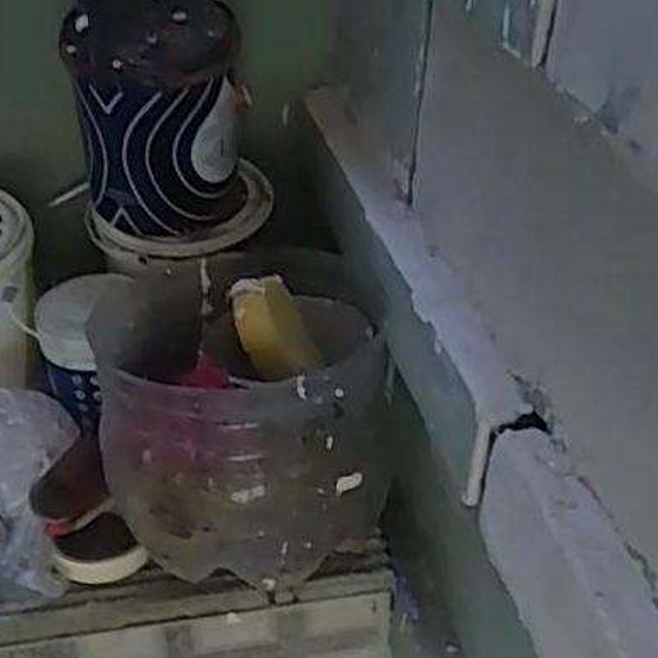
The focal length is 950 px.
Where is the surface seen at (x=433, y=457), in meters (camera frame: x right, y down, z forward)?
(0.089, 0.109, 0.808)

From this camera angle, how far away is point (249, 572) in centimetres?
71.6

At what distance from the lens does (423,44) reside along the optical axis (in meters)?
0.71

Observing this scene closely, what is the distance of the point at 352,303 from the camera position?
2.633 ft

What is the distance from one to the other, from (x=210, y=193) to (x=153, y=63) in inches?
5.69

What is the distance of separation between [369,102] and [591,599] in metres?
0.55

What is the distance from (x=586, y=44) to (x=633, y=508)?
224mm

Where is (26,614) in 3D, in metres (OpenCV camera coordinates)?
(-0.252, 0.238, 0.756)

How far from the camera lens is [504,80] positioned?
521mm

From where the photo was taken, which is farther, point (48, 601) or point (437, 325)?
point (48, 601)

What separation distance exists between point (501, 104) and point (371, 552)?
432mm

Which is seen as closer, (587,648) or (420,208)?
(587,648)

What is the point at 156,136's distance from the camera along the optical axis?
0.80m

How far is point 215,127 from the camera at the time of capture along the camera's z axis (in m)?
0.84

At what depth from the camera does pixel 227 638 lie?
805 millimetres

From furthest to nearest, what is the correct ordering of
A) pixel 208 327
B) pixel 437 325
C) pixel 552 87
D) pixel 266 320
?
pixel 208 327 → pixel 266 320 → pixel 437 325 → pixel 552 87

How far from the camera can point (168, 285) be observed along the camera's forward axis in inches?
33.13

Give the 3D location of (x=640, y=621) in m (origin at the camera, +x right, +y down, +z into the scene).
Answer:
(0.146, 0.138, 0.450)

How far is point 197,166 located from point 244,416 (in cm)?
28.8

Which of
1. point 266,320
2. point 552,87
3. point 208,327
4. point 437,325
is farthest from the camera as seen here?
point 208,327

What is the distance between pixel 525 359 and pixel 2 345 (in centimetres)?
51.6

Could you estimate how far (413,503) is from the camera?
2.753 ft

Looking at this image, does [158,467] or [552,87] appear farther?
[158,467]
